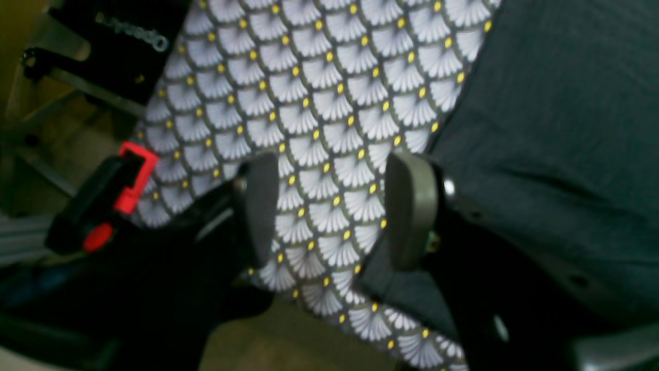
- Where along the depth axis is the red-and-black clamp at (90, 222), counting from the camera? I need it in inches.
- 8.6 inches
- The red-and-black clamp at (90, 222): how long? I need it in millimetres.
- 100 millimetres
